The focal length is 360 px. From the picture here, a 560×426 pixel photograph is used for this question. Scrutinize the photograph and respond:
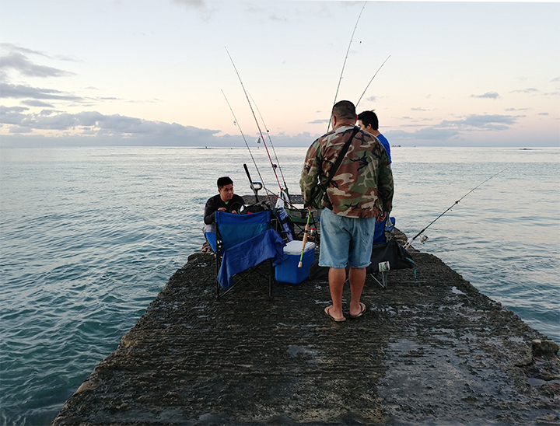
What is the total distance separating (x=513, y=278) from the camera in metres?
7.09

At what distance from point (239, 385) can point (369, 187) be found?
189 cm

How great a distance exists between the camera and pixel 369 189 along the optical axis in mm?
3080

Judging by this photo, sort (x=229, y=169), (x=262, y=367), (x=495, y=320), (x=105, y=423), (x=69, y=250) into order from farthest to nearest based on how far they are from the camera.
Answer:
1. (x=229, y=169)
2. (x=69, y=250)
3. (x=495, y=320)
4. (x=262, y=367)
5. (x=105, y=423)

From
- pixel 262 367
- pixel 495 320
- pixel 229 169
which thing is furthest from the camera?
pixel 229 169

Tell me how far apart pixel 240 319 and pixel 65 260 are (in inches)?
244

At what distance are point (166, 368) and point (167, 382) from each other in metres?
0.19

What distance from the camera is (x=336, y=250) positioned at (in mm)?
3256

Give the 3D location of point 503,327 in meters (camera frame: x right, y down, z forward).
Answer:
(2.12, 1.09, 3.38)

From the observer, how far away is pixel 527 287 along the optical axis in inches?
262

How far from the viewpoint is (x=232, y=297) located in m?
4.23

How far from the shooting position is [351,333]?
3.33 m

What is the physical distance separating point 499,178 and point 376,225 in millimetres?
28937

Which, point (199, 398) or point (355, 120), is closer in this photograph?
point (199, 398)

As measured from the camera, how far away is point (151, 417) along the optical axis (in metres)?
2.30

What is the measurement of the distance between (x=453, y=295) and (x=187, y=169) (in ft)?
136

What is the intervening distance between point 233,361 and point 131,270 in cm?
521

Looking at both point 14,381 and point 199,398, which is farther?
point 14,381

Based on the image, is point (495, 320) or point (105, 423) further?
point (495, 320)

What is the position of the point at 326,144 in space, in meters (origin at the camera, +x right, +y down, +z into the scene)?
(0.40, -0.59, 3.07)

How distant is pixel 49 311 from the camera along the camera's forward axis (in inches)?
215

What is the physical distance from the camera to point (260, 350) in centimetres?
306

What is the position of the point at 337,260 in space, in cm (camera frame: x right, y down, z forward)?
(53, 44, 327)
